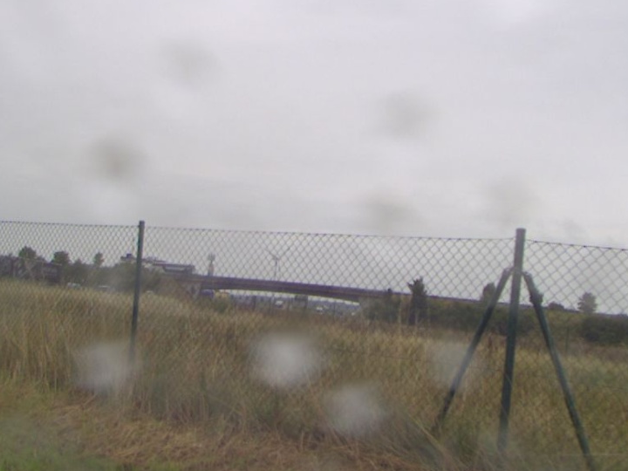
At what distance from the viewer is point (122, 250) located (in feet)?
26.1

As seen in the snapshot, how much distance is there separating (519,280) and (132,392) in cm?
370

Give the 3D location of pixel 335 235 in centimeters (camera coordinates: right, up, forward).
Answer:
(15, -1, 652)

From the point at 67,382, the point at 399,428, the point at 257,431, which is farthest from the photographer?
the point at 67,382

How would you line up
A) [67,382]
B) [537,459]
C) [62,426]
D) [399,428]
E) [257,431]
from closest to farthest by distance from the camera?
[537,459] < [399,428] < [257,431] < [62,426] < [67,382]

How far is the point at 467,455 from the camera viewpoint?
5780 mm

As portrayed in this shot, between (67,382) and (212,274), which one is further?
(67,382)

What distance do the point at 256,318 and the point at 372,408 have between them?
50746 millimetres

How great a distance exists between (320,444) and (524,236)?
83.1 inches

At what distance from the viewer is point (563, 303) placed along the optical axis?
221 inches

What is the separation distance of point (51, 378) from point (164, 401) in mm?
1632

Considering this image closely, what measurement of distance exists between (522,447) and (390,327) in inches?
1806

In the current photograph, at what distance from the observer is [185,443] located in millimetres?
6656

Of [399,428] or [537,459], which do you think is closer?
[537,459]

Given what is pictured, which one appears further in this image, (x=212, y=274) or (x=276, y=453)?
(x=212, y=274)

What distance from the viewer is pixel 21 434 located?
7102mm

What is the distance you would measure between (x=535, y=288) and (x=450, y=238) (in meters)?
0.67

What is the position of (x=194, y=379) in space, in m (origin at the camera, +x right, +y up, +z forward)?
(-1.05, -1.21, 7.39)

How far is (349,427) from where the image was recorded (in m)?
6.41

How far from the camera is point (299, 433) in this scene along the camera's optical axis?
6.63m

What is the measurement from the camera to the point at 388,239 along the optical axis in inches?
252

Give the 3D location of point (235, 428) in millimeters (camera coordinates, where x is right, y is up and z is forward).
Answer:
(-633, -1499, 6833)

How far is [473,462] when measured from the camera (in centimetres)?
576
